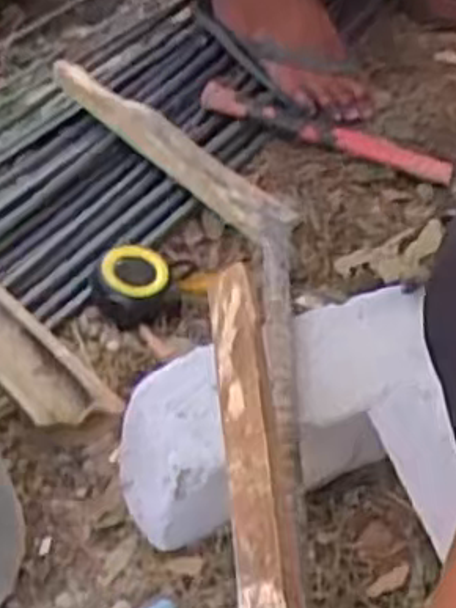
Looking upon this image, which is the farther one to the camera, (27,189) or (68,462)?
(27,189)

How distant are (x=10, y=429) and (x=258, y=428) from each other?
315 mm

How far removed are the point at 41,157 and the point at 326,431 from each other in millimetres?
501

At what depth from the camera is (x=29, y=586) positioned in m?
0.684

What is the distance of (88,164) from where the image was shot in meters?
1.025

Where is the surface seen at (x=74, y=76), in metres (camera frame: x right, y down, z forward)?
(-0.156, -0.232, 1.069)

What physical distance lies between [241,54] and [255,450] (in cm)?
72.7

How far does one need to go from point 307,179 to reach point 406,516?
1.445 ft

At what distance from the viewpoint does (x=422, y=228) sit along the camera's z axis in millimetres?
980

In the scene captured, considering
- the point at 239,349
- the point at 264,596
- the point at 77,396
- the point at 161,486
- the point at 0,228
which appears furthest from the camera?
the point at 0,228

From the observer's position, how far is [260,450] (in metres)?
0.529

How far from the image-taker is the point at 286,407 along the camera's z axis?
651 mm

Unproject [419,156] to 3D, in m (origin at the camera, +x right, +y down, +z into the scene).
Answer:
(0.200, -0.153, 1.047)

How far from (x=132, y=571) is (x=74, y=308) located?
28.4 cm

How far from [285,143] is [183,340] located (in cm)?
32.9

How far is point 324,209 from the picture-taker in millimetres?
1009

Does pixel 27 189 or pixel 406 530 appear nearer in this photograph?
pixel 406 530

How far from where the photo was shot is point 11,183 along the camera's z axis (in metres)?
1.033

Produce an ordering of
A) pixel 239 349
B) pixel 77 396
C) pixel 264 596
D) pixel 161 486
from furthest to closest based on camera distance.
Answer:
pixel 77 396 → pixel 161 486 → pixel 239 349 → pixel 264 596

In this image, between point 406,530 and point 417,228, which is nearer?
point 406,530

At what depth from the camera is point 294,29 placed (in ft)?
3.982

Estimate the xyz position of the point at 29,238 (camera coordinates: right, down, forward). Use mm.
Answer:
(-186, -60, 967)

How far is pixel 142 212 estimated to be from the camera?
988 mm
